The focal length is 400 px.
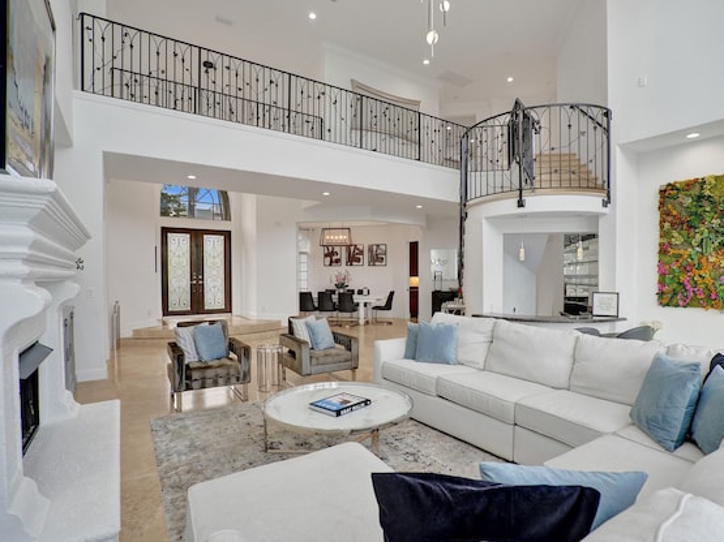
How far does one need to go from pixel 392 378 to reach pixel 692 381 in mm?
2421

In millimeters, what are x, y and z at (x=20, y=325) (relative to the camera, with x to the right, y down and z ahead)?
(-1052, 167, 1286)

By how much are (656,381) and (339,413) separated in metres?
1.89

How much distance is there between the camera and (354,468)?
1771 mm

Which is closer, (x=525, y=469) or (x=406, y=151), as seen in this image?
(x=525, y=469)

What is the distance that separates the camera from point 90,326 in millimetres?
4920

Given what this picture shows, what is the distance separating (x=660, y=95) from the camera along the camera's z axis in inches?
187

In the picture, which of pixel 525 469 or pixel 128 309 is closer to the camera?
pixel 525 469

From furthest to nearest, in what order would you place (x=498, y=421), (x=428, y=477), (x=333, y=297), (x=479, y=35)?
(x=333, y=297), (x=479, y=35), (x=498, y=421), (x=428, y=477)

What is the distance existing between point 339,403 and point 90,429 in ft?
4.71

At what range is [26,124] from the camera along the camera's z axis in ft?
5.78

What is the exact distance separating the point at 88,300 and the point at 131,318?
13.1ft

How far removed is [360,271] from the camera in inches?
489

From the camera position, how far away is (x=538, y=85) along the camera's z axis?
31.0 feet

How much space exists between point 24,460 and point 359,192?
5.74 m

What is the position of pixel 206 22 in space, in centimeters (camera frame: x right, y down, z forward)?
(-276, -443, 730)

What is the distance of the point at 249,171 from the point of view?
5619mm

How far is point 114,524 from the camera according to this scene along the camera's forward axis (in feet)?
4.45

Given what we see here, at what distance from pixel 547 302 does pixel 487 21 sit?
5.37 meters

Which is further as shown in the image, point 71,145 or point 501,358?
point 71,145

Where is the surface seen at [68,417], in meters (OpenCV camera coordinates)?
(-1.62, 0.81, 2.29)

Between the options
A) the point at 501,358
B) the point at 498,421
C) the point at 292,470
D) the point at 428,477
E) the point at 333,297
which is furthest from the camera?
the point at 333,297

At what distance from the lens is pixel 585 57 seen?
6.35 m
